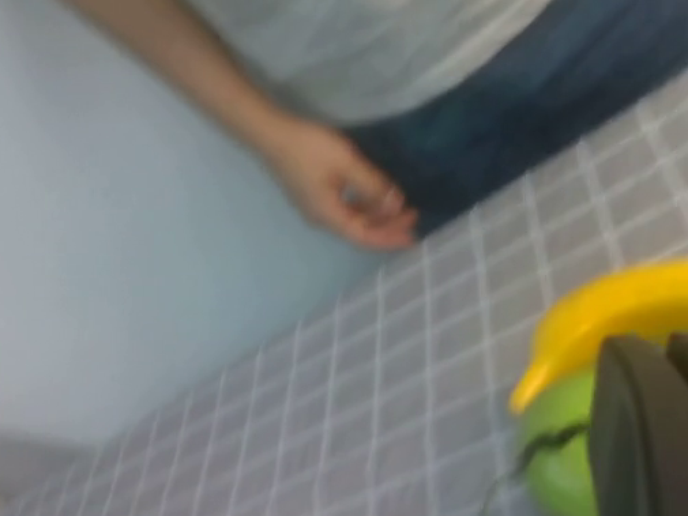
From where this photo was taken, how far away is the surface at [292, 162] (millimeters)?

654 millimeters

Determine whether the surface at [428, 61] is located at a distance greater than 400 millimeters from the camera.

yes

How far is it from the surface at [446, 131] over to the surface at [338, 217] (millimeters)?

117 millimeters

